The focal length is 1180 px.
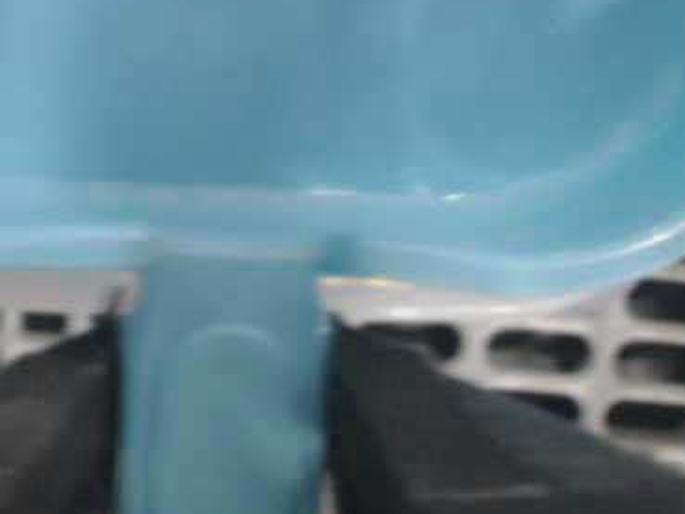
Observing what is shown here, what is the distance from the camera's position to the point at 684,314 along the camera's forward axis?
260 millimetres

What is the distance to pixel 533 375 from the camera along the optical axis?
25.5cm

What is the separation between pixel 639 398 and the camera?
0.850ft

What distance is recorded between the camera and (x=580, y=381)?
0.842 feet
